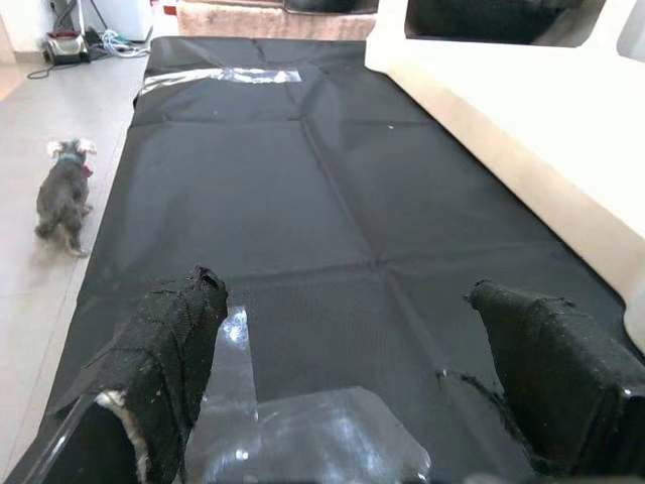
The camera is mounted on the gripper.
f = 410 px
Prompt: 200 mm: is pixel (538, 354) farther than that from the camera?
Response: No.

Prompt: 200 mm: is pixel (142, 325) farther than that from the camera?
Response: No.

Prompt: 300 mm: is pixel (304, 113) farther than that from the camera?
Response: Yes.

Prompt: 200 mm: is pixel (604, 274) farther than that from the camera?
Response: Yes.

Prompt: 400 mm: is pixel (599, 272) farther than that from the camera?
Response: No.

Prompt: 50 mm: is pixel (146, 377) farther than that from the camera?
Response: Yes.

